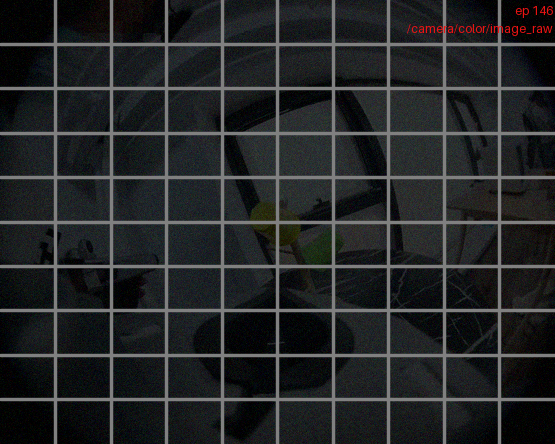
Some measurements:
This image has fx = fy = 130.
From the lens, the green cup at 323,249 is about 25 cm away.
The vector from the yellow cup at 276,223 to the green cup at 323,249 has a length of 12 cm.
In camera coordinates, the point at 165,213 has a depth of 60 cm.
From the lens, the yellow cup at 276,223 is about 19 cm away.
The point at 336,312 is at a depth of 7 cm.
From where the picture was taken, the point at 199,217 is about 57 cm away.
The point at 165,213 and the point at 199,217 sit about 26 cm from each other.
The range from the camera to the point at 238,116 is 75 cm.
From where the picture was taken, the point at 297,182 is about 87 cm away.
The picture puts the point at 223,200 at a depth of 56 cm.
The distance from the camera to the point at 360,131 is 69 cm.
